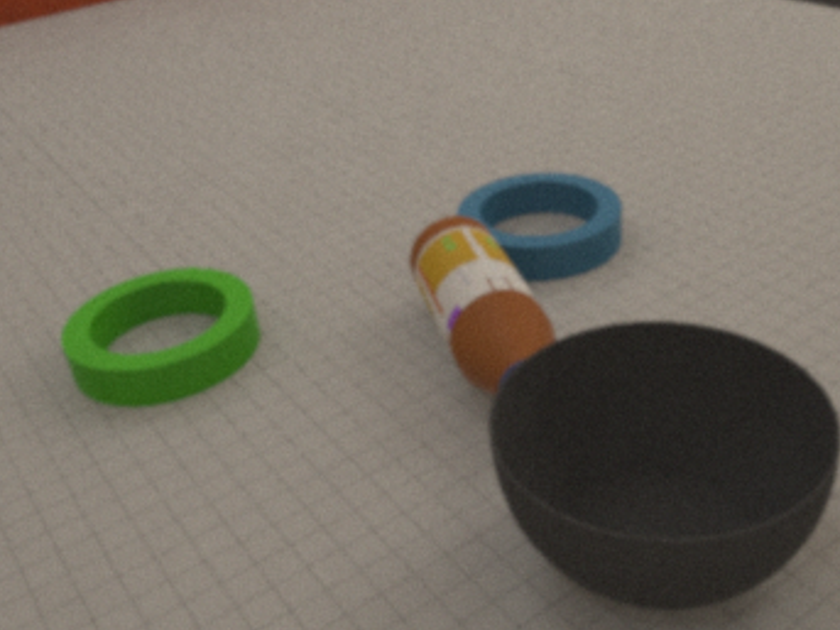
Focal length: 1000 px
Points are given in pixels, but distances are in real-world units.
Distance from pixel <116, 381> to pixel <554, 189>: 0.304 meters
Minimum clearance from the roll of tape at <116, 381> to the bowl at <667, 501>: 0.187 meters
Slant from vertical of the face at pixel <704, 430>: 35 degrees
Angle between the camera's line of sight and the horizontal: 32 degrees
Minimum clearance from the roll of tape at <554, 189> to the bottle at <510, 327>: 0.007 meters
